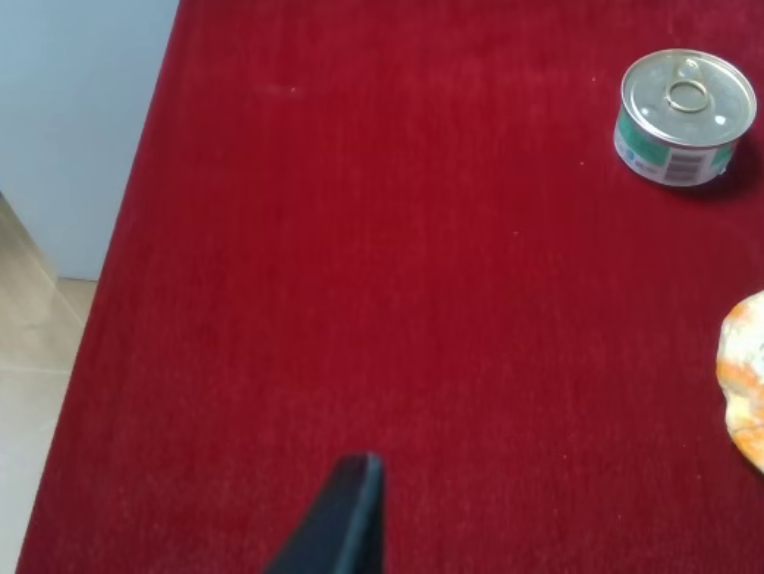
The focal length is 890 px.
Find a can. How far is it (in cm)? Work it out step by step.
Pixel: (685, 119)
Edges: (671, 187), (698, 51)
Size in the image = sqrt((698 - 671)^2 + (187 - 51)^2) = 139 px
True size: about 7.1 cm
Distance from the camera = focal length * true size / size in the image = 890 * 7.1 / 139 = 45.5 cm
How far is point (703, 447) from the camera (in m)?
0.370
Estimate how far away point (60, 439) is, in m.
0.374
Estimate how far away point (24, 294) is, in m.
1.350
